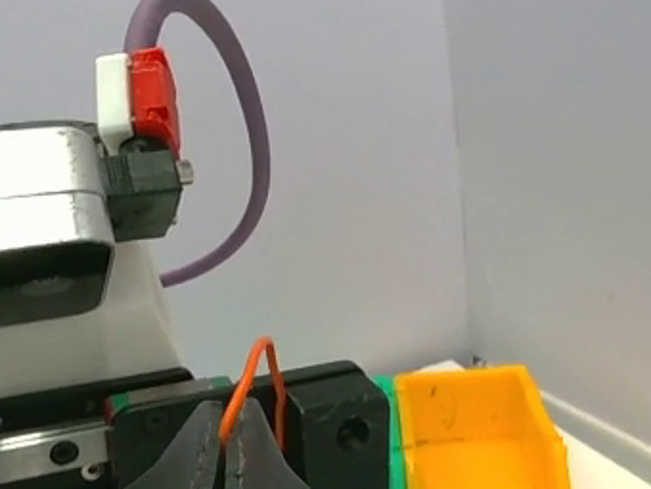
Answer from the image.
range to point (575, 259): 74 centimetres
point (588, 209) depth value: 71 centimetres
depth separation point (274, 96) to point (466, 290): 16 centimetres
